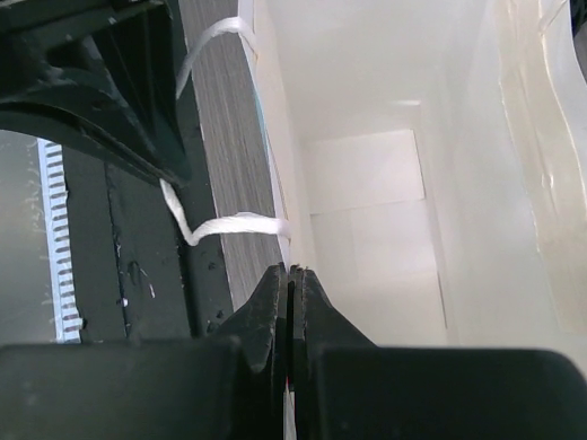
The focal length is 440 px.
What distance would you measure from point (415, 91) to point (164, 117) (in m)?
0.235

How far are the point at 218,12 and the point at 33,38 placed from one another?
0.400 meters

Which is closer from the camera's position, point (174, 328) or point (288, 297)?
point (288, 297)

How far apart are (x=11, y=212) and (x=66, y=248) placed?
71mm

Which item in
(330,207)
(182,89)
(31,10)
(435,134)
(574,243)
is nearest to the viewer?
(31,10)

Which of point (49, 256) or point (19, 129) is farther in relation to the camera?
point (49, 256)

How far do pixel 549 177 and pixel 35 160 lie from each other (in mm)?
456

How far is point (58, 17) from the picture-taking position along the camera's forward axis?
0.372 feet

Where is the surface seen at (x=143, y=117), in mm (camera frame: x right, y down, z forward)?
(-59, -40, 176)

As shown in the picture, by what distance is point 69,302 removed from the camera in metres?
0.419

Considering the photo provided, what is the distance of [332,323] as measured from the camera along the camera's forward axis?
95 millimetres

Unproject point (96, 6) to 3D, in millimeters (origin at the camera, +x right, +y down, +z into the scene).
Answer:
(-56, -61, 126)

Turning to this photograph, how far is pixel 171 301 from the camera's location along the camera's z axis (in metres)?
0.412

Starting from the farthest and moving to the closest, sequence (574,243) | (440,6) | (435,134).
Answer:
(435,134)
(440,6)
(574,243)

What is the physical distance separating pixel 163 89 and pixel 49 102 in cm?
5.9

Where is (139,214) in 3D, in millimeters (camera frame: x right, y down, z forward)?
(-149, -5, 430)

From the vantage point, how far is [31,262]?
0.431 metres

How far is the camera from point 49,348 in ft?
0.115

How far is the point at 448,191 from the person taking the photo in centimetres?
36.9

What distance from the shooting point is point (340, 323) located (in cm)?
9.5

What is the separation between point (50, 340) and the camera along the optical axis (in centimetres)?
41.5

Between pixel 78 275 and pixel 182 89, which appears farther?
pixel 182 89

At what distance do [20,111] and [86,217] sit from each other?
32.1 centimetres
